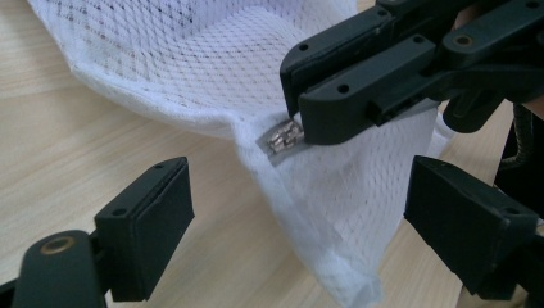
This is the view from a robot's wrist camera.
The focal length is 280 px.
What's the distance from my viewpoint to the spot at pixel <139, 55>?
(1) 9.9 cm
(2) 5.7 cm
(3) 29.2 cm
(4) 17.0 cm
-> 4
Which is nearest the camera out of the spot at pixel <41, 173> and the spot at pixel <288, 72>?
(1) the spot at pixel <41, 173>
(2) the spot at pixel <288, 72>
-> 2
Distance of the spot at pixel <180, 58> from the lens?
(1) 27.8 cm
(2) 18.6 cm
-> 2
